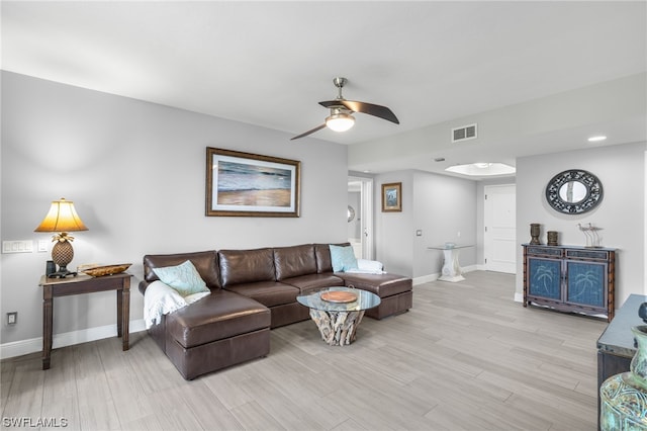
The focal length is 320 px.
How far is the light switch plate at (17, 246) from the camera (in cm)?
302.9
